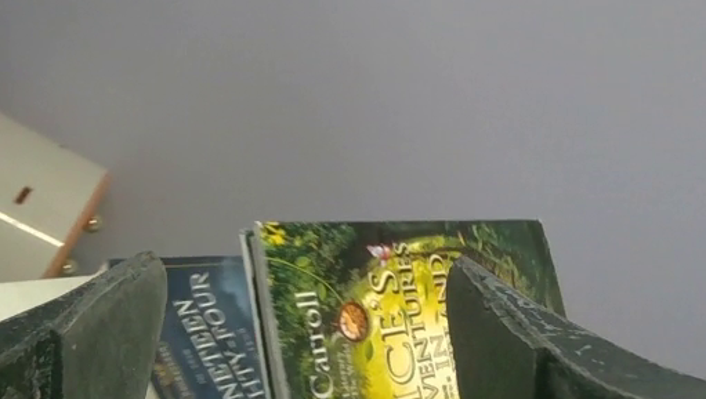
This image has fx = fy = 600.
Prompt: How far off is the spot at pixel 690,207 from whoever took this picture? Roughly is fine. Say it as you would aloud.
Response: eight hundred eighteen millimetres

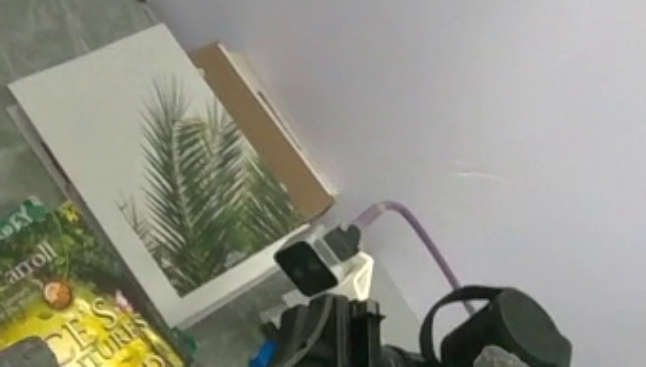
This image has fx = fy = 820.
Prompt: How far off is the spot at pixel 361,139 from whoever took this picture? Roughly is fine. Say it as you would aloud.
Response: nine hundred sixty-eight millimetres

